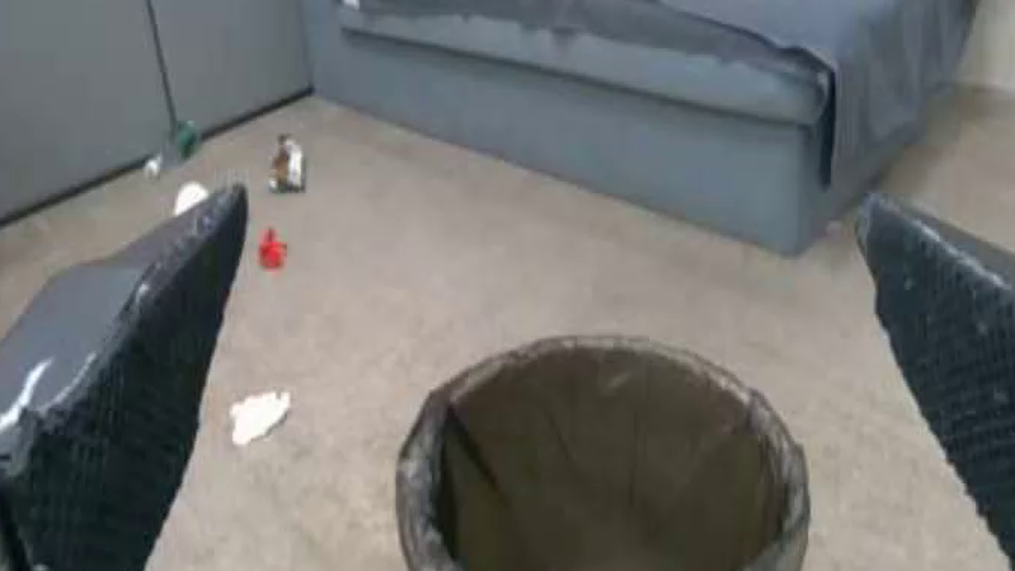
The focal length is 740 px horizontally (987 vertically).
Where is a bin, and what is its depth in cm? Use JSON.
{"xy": [604, 523], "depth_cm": 61.1}
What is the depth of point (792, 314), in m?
1.027
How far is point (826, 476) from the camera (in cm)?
79.9
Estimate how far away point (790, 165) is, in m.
1.076
